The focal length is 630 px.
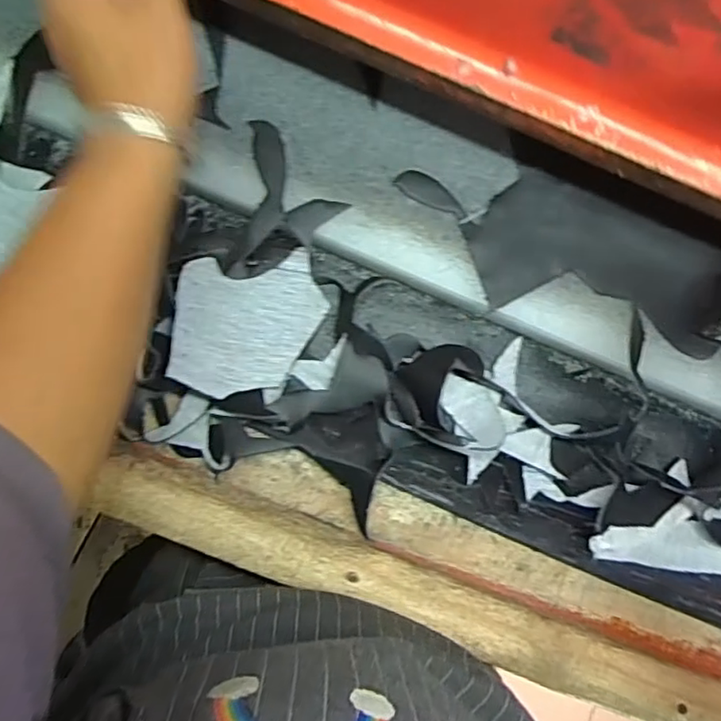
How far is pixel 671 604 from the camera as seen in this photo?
0.450 meters

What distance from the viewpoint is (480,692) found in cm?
32.0

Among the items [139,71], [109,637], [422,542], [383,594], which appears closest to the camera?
[139,71]

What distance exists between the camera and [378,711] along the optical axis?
0.738 ft

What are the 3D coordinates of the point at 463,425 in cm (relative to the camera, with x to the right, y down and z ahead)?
(7.7, 4.8, 47.1)

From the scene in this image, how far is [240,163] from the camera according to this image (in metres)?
0.449

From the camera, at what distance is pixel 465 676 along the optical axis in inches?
12.60

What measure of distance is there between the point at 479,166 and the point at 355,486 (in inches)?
9.68

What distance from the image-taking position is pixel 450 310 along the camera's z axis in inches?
19.10

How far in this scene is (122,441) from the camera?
0.434 metres

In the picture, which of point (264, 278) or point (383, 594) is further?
point (264, 278)

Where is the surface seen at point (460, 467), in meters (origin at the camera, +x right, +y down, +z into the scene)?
(0.072, 0.077, 0.455)

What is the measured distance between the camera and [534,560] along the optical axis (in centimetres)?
45.5

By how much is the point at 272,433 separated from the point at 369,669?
21.5cm

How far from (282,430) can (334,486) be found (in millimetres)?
56

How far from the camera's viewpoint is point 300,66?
1.509 ft

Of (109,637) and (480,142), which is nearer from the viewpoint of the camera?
(109,637)

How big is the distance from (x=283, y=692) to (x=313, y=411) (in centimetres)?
23.9

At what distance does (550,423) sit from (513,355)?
0.058 metres

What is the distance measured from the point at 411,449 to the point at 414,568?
0.082 metres

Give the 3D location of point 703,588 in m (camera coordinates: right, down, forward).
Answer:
(0.248, 0.165, 0.456)

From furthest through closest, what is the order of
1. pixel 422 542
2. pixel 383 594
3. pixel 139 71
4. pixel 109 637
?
pixel 422 542 > pixel 383 594 > pixel 109 637 > pixel 139 71

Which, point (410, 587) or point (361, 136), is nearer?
point (410, 587)
